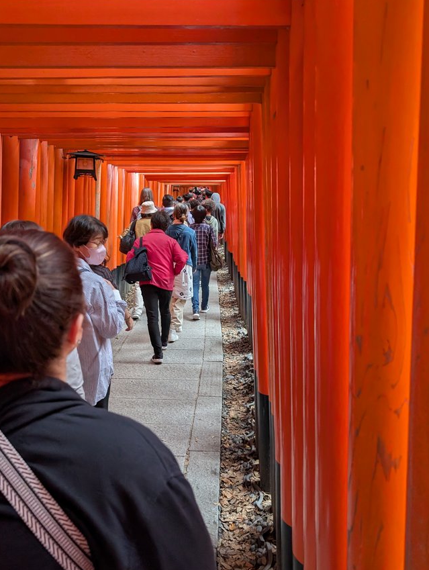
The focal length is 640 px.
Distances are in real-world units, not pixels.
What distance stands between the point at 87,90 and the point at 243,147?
3061 mm

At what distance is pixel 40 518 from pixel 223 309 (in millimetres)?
11339

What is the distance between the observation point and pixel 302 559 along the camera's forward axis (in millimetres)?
2665

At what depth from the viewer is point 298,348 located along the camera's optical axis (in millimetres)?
2552

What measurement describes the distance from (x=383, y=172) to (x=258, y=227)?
11.9ft

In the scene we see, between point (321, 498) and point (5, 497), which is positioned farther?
point (321, 498)

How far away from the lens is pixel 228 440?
224 inches

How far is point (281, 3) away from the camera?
96.1 inches

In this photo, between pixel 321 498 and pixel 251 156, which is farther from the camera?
pixel 251 156

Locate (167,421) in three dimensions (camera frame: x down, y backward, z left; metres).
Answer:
(1.25, -5.91, 0.43)

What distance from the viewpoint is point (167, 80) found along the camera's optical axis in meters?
3.52

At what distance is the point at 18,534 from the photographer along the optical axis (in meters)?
1.09

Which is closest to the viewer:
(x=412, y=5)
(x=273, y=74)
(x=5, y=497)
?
(x=5, y=497)

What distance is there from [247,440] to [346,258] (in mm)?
4074

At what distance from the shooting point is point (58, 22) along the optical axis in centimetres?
240

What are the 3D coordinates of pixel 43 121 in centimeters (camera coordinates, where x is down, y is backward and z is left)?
(-133, -514, 139)

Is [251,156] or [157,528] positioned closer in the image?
[157,528]

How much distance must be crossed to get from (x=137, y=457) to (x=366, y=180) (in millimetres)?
787

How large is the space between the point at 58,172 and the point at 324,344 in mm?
6334

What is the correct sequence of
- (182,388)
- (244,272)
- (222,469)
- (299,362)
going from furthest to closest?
1. (244,272)
2. (182,388)
3. (222,469)
4. (299,362)

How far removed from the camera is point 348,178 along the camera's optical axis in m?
1.81

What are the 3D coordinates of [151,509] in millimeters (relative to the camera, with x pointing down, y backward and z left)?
(384, -1111, 108)

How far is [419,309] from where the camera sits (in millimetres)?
1138
